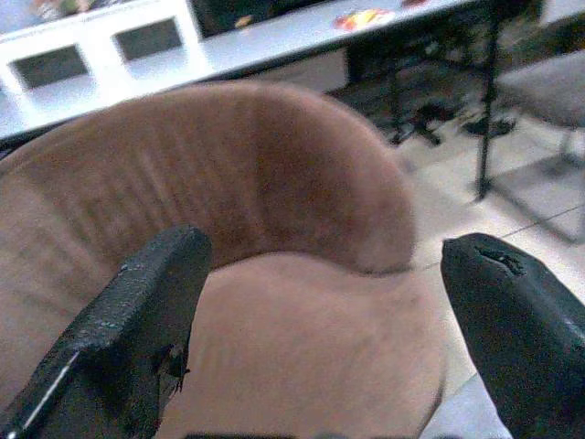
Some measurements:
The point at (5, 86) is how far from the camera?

about 126.1 centimeters

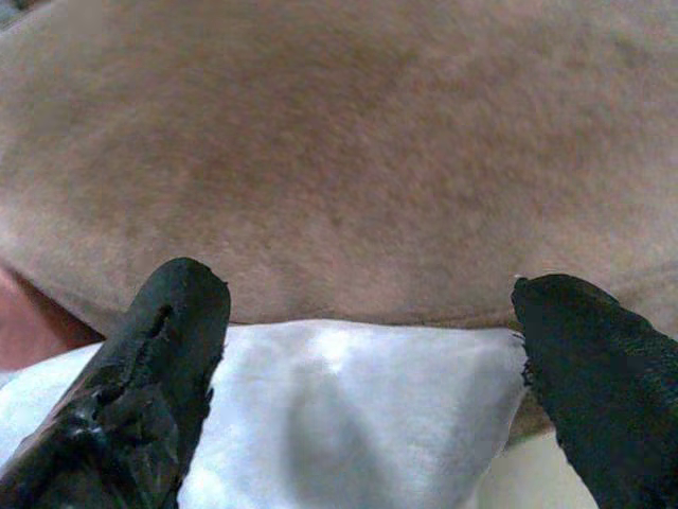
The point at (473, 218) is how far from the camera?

about 15.3 centimeters

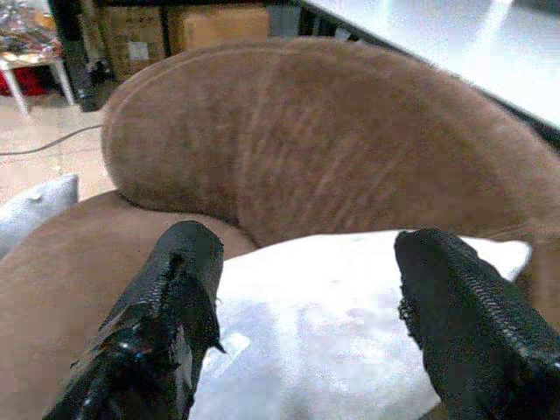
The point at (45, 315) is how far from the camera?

about 50.9 centimeters

